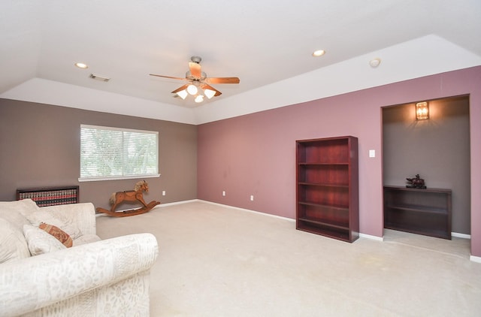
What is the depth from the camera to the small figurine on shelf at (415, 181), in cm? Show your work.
Edges: (405, 186), (426, 186)
Physical span parallel to the image plane ≈ 35.3 cm
Apparent span = 426 - 405 = 21 px
Focal length ≈ 220 px
Depth = focal length * physical span / apparent span = 220 * 35.3 / 21 = 369.8 cm
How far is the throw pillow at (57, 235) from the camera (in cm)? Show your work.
Edges: (40, 223), (72, 246)
Physical span parallel to the image plane ≈ 32.1 cm
Apparent span = sqrt((72 - 40)^2 + (246 - 223)^2) = 39 px
Depth = focal length * physical span / apparent span = 220 * 32.1 / 39 = 181.1 cm
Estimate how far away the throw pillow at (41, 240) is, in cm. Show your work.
Edges: (27, 246), (65, 246)
Physical span parallel to the image plane ≈ 24.4 cm
Apparent span = 65 - 27 = 38 px
Depth = focal length * physical span / apparent span = 220 * 24.4 / 38 = 141.3 cm
